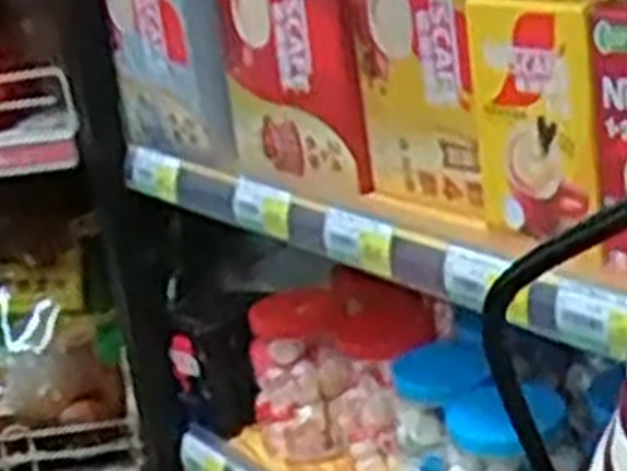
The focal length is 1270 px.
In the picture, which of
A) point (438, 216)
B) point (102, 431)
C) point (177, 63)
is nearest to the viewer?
point (438, 216)

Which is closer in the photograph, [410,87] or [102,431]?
[410,87]

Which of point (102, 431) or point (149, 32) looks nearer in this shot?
point (149, 32)

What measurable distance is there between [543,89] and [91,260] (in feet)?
2.847

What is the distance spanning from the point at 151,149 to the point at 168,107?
6.2 centimetres

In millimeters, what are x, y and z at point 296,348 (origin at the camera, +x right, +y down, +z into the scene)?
(-15, 105, 1200)

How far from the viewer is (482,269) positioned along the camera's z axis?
0.817m

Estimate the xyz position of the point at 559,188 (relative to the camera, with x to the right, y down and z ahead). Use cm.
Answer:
(14.7, -2.8, 75.1)

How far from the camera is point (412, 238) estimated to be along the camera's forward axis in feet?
2.881

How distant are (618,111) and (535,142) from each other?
0.069 metres

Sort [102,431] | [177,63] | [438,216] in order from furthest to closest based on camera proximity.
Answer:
[102,431], [177,63], [438,216]

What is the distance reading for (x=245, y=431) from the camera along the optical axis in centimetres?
124.6

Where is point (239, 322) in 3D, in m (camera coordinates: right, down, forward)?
(-0.072, 0.086, 1.281)

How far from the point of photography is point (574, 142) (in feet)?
2.396

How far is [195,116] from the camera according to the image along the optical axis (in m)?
1.119

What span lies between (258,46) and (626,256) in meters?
0.393

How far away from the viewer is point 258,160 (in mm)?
1042

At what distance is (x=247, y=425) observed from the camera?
125.7 cm

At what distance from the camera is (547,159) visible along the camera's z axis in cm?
75.6

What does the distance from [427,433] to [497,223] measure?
11.49 inches

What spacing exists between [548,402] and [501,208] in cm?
24.7

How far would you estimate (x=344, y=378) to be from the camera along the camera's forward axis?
117.6 cm

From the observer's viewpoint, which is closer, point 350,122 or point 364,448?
point 350,122
